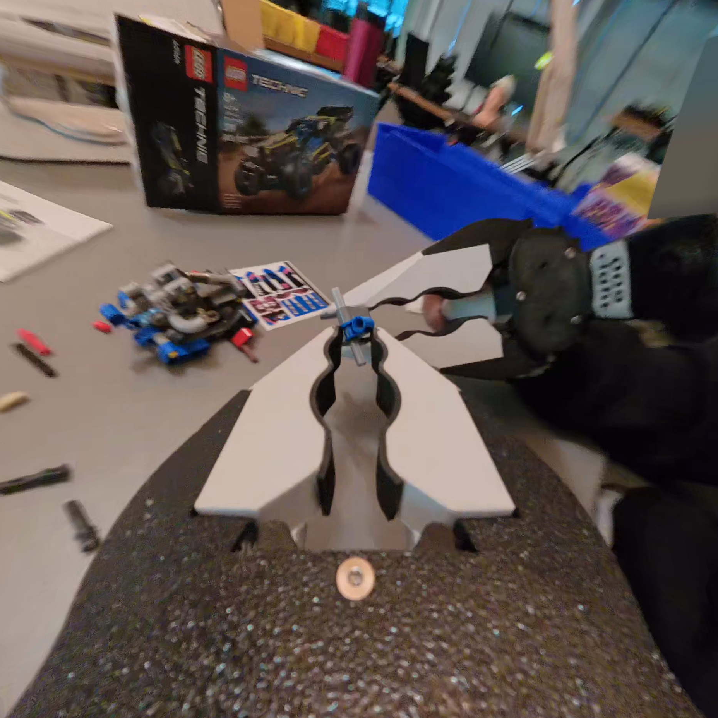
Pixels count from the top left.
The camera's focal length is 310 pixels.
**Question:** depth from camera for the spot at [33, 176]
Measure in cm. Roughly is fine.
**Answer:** 30 cm

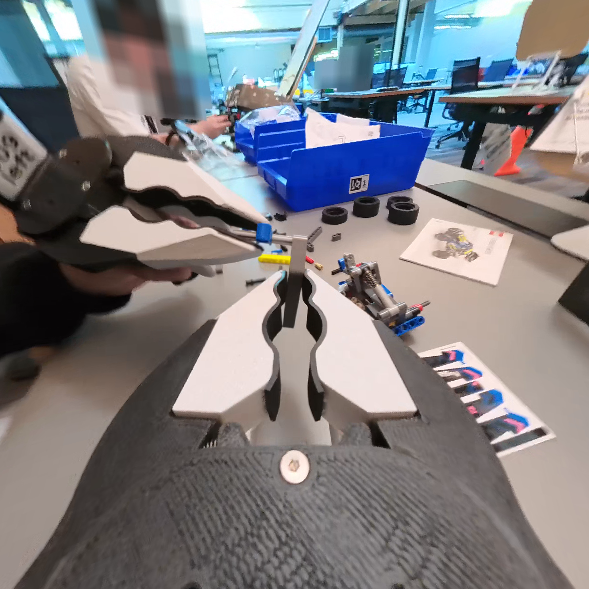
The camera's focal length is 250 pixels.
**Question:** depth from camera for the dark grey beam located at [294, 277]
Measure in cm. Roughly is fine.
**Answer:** 13 cm

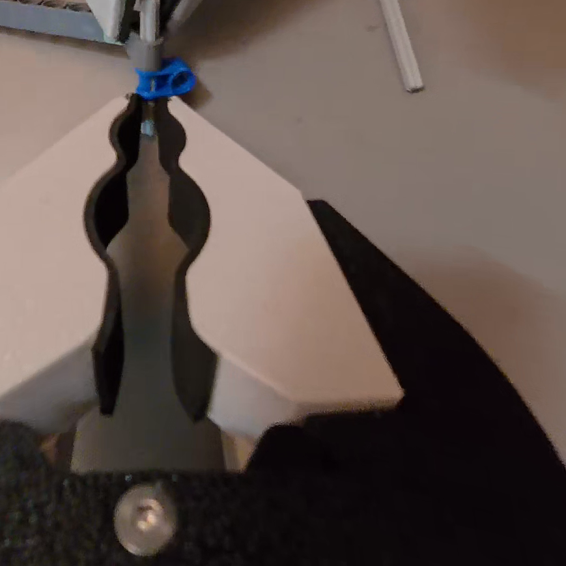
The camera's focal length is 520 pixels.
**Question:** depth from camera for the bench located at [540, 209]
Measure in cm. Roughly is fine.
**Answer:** 16 cm

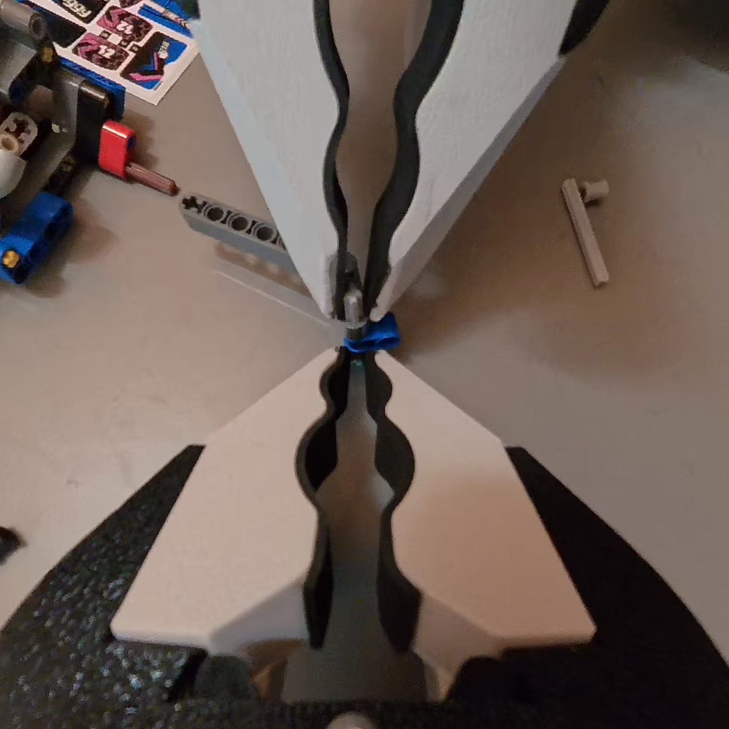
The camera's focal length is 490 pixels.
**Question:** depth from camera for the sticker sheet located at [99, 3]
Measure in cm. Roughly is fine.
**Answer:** 20 cm

